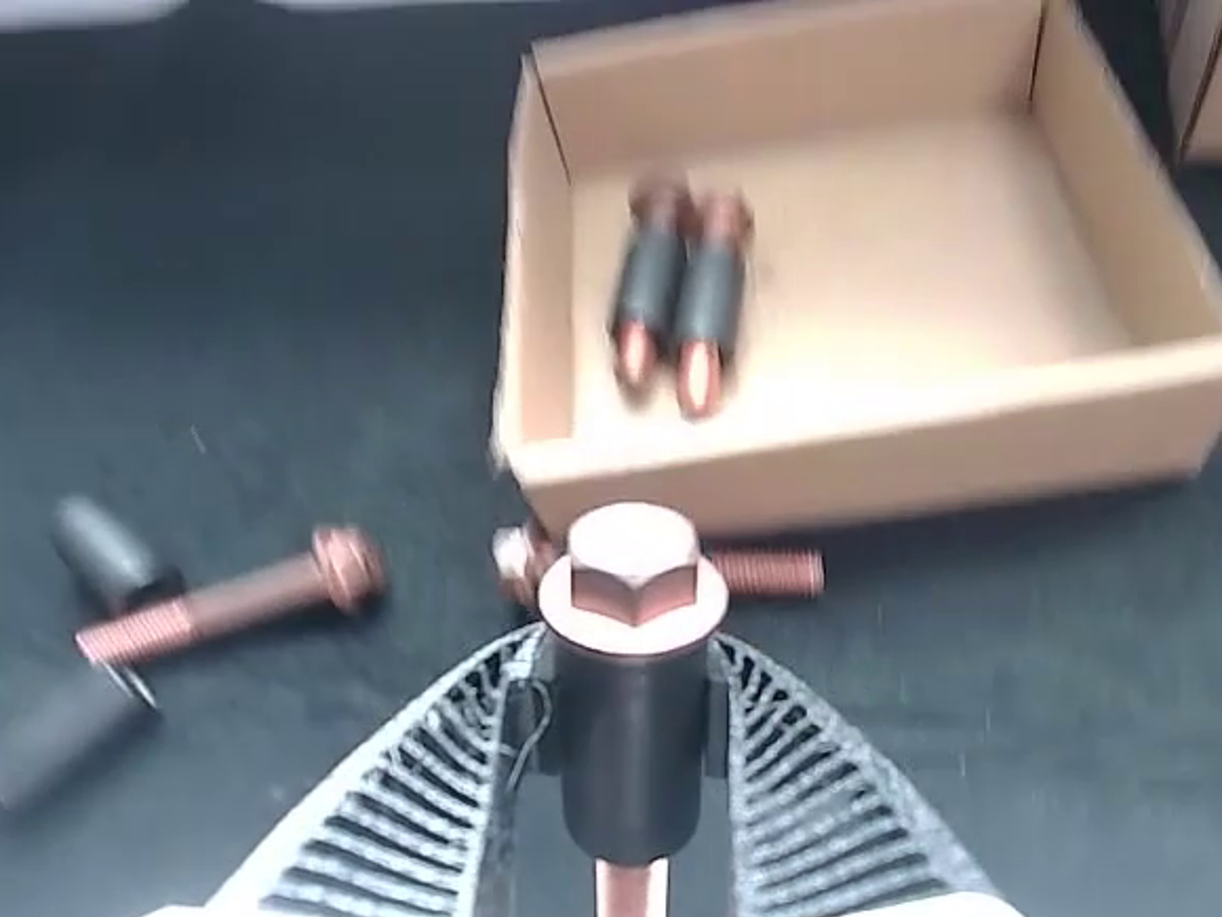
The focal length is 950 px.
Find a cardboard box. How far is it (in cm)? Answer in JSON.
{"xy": [991, 315], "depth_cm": 25.8}
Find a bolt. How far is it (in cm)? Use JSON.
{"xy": [340, 570], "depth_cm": 23.9}
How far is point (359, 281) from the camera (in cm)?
31.4
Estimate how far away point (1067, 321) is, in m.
0.25
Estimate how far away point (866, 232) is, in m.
0.28
